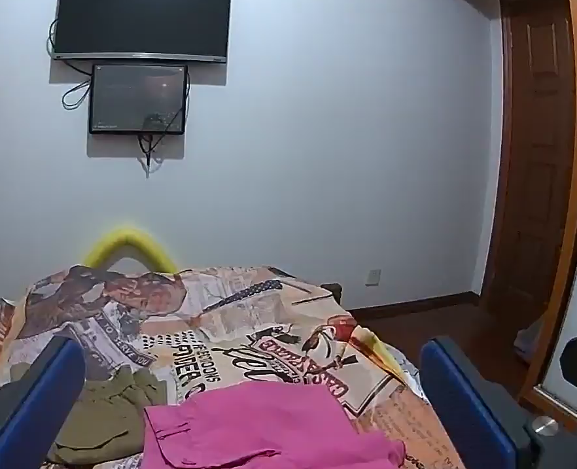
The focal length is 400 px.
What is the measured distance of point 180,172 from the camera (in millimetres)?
1686

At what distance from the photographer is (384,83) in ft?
6.441

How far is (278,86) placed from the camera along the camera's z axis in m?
1.758

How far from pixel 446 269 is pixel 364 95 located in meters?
1.226

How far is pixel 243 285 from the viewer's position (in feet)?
3.258

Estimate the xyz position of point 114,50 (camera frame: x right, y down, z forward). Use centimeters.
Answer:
(-68.5, -74.1, 138.7)

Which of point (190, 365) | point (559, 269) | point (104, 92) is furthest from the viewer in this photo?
point (104, 92)

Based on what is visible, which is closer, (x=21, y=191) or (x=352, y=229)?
(x=21, y=191)

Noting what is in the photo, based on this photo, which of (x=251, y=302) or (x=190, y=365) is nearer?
(x=190, y=365)

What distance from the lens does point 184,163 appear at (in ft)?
5.525

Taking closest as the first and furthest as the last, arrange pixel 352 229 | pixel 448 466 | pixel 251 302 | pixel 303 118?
1. pixel 448 466
2. pixel 251 302
3. pixel 303 118
4. pixel 352 229

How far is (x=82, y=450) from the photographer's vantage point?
471 millimetres

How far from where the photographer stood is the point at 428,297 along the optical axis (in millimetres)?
2442

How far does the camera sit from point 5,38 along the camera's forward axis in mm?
1247

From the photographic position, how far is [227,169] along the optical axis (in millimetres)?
1764

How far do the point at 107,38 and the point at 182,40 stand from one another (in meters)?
0.315

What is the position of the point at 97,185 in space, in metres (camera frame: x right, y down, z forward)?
(-0.807, -0.207, 1.561)

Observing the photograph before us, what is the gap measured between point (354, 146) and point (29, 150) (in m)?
1.534

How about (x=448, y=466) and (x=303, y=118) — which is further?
(x=303, y=118)

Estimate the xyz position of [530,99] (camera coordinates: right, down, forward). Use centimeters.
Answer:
(148.5, -79.3, 201.7)

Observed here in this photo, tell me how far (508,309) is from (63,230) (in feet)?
8.248

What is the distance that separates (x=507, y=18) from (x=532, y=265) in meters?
1.559

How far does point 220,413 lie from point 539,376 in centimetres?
144.5
